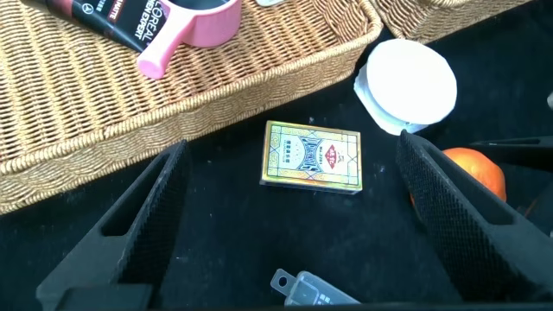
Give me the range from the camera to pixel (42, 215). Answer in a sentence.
The depth of pixel (42, 215) is 24 centimetres.
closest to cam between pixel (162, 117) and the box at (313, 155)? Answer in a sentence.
Weighing pixel (162, 117) against the box at (313, 155) for camera distance, the nearer is pixel (162, 117).
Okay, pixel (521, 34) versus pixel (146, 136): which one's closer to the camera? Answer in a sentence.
When pixel (521, 34) and pixel (146, 136) are compared by distance to the camera, the closer is pixel (146, 136).
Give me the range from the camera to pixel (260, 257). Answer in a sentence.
Pixel (260, 257) lies at roughly 25 centimetres from the camera.
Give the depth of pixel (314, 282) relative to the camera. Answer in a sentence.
Pixel (314, 282) has a depth from the camera of 23 centimetres.
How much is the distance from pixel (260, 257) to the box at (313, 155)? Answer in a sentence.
The distance from pixel (260, 257) to the box at (313, 155) is 11 centimetres.
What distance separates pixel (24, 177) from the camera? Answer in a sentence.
In this image, the depth of pixel (24, 177) is roughly 20 centimetres.
